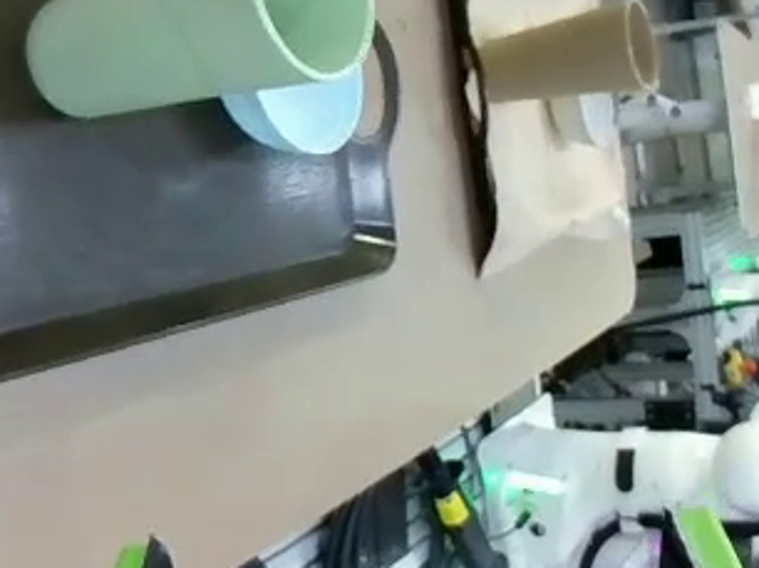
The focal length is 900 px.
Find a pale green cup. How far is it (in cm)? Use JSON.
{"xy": [251, 1], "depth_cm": 33.5}
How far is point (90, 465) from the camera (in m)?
0.45
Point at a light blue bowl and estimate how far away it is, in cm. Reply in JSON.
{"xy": [311, 117], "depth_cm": 53.9}
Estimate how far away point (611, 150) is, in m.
1.16
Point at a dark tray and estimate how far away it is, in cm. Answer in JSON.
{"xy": [58, 241], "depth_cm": 44.0}
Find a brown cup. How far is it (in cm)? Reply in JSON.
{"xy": [594, 50], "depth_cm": 78.4}
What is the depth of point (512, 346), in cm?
89.1
